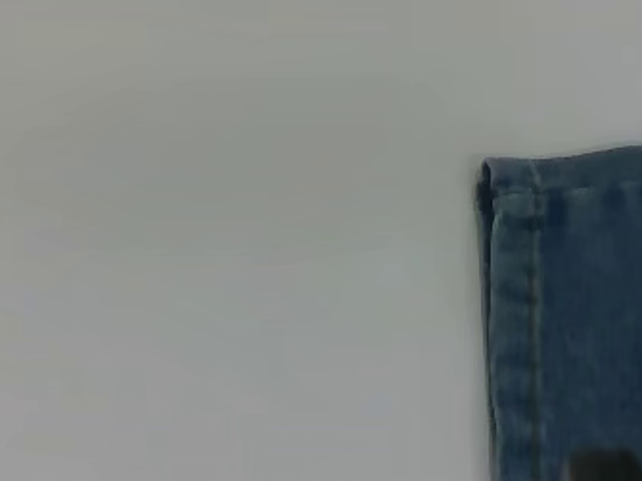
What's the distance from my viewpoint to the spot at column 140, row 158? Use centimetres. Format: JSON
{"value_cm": 43.3}
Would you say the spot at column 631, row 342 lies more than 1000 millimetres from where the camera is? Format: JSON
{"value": false}
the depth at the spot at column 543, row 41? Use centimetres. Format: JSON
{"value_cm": 46.3}
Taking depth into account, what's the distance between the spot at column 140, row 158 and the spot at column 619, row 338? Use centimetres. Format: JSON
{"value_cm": 18.4}
